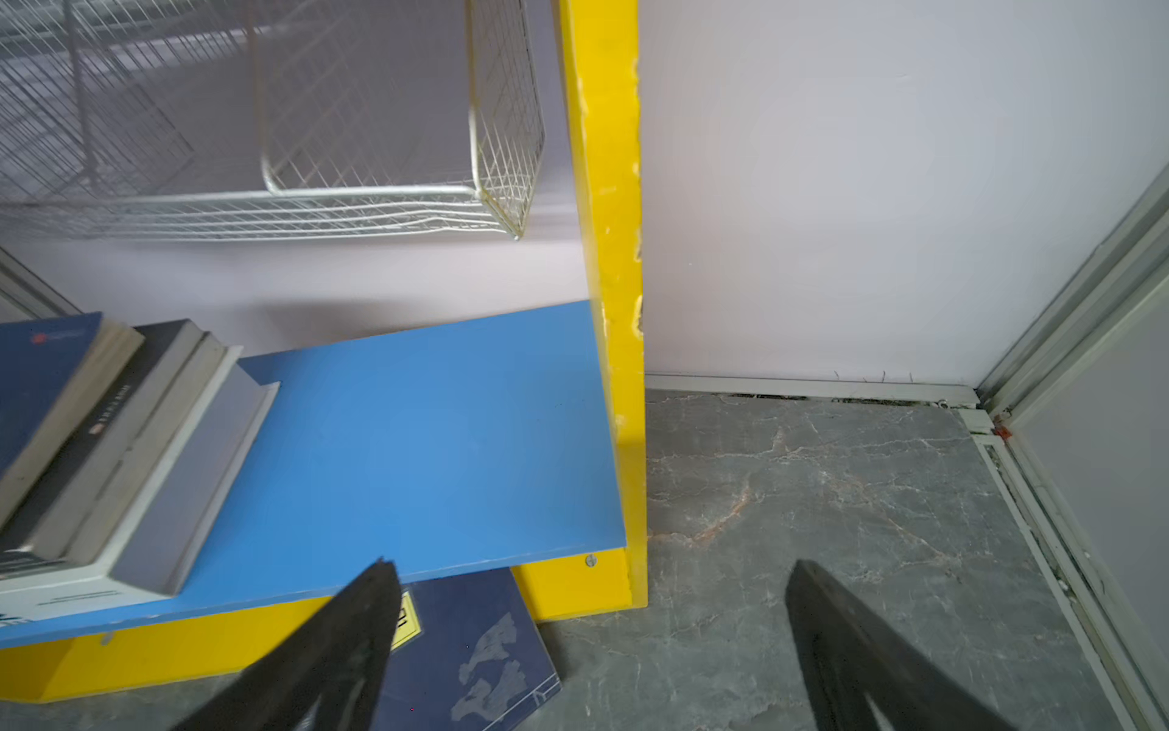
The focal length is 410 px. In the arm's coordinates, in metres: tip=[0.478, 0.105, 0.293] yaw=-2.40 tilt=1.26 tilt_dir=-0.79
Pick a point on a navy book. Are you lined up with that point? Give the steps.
Navy book: at (472, 676)
Spot straight below the gripper: (633, 726)
Error right in the picture ≈ -0.113 m
Error up in the picture ≈ 0.025 m
Picture right, in the arm's axes = (cos(yaw), sin(yaw)) = (cos(-2.40), sin(-2.40)) = (-0.737, -0.675)
Picture up, in the arm's axes = (-sin(yaw), cos(yaw)) = (0.675, -0.737)
Move = error right · picture right + error up · picture up = -0.113 · (-0.737, -0.675) + 0.025 · (0.675, -0.737) = (0.100, 0.058) m
New position = tip + move = (0.478, 0.105) + (0.100, 0.058) = (0.578, 0.163) m
Length of the move = √(0.100² + 0.058²) = 0.116 m
Lined up (within 0.02 m)? 0.116 ≥ 0.02, so no
